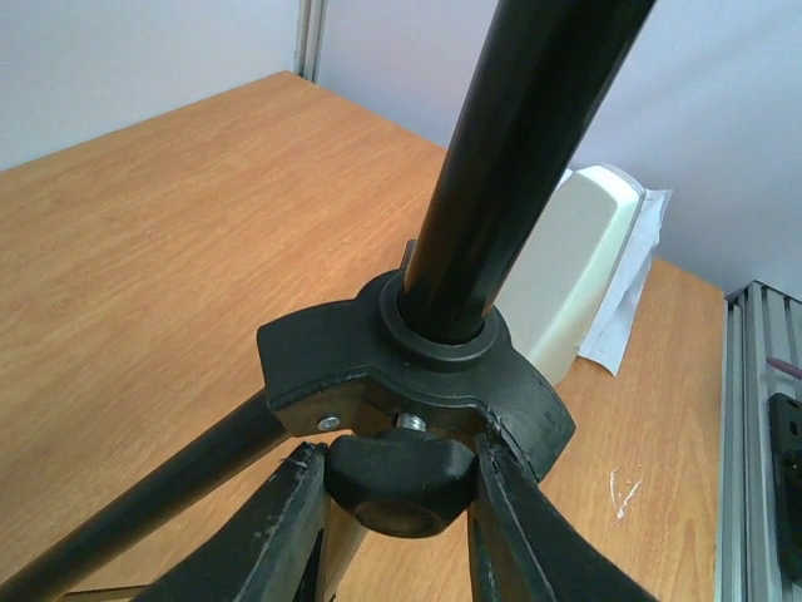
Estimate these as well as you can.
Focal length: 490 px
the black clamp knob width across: 2.3 cm
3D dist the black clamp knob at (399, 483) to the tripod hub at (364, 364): 2.4 cm
